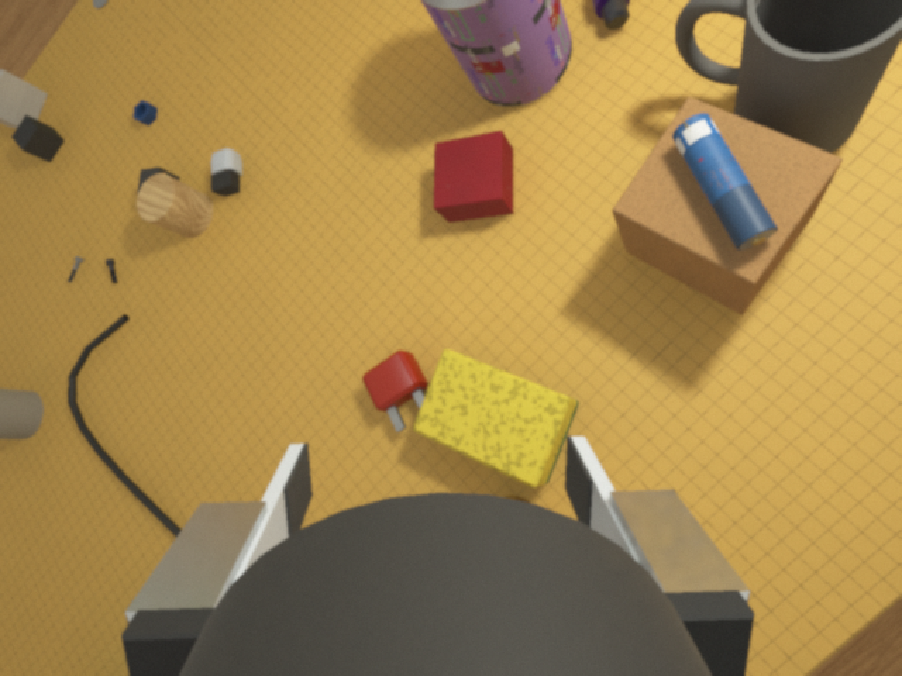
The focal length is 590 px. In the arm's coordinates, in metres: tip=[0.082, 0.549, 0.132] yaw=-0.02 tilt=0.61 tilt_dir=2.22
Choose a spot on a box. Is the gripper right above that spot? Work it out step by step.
Box: pixel (689, 223)
Going straight down, the gripper lands at: (583, 452)
Error right in the picture ≈ 0.071 m
Error up in the picture ≈ 0.109 m
Picture right, in the arm's axes = (cos(yaw), sin(yaw)) = (cos(-0.02), sin(-0.02)) = (1.000, -0.020)
Picture up, in the arm's axes = (-sin(yaw), cos(yaw)) = (0.020, 1.000)
Move = error right * picture right + error up * picture up = 0.071 * (1.000, -0.020) + 0.109 * (0.020, 1.000) = (0.073, 0.108) m
Target = tip + move = (0.082, 0.549) + (0.073, 0.108) = (0.155, 0.657) m
Length of the move = sqrt(0.073^2 + 0.108^2) = 0.130 m
Lined up (within 0.02 m)? 0.130 >= 0.02, so no
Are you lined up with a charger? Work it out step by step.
Charger: pixel (396, 385)
Going straight down, the gripper lands at: (583, 452)
Error right in the picture ≈ -0.117 m
Error up in the picture ≈ 0.048 m
Picture right, in the arm's axes = (cos(yaw), sin(yaw)) = (cos(-0.02), sin(-0.02)) = (1.000, -0.020)
Picture up, in the arm's axes = (-sin(yaw), cos(yaw)) = (0.020, 1.000)
Move = error right * picture right + error up * picture up = -0.117 * (1.000, -0.020) + 0.048 * (0.020, 1.000) = (-0.116, 0.050) m
Target = tip + move = (0.082, 0.549) + (-0.116, 0.050) = (-0.034, 0.599) m
Length of the move = sqrt((-0.116)^2 + 0.050^2) = 0.126 m
Lined up (within 0.02 m)? 0.126 >= 0.02, so no
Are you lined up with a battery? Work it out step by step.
Battery: pixel (723, 182)
Going straight down, the gripper lands at: (583, 452)
Error right in the picture ≈ 0.087 m
Error up in the picture ≈ 0.120 m
Picture right, in the arm's axes = (cos(yaw), sin(yaw)) = (cos(-0.02), sin(-0.02)) = (1.000, -0.020)
Picture up, in the arm's axes = (-sin(yaw), cos(yaw)) = (0.020, 1.000)
Move = error right * picture right + error up * picture up = 0.087 * (1.000, -0.020) + 0.120 * (0.020, 1.000) = (0.089, 0.118) m
Target = tip + move = (0.082, 0.549) + (0.089, 0.118) = (0.171, 0.667) m
Length of the move = sqrt(0.089^2 + 0.118^2) = 0.148 m
Lined up (within 0.02 m)? 0.148 >= 0.02, so no
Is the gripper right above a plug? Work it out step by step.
Plug: pixel (226, 172)
Going straight down, the gripper lands at: (583, 452)
Error right in the picture ≈ -0.275 m
Error up in the picture ≈ 0.236 m
Picture right, in the arm's axes = (cos(yaw), sin(yaw)) = (cos(-0.02), sin(-0.02)) = (1.000, -0.020)
Picture up, in the arm's axes = (-sin(yaw), cos(yaw)) = (0.020, 1.000)
Move = error right * picture right + error up * picture up = -0.275 * (1.000, -0.020) + 0.236 * (0.020, 1.000) = (-0.270, 0.241) m
Target = tip + move = (0.082, 0.549) + (-0.270, 0.241) = (-0.188, 0.790) m
Length of the move = sqrt((-0.270)^2 + 0.241^2) = 0.362 m
Lined up (within 0.02 m)? 0.362 >= 0.02, so no
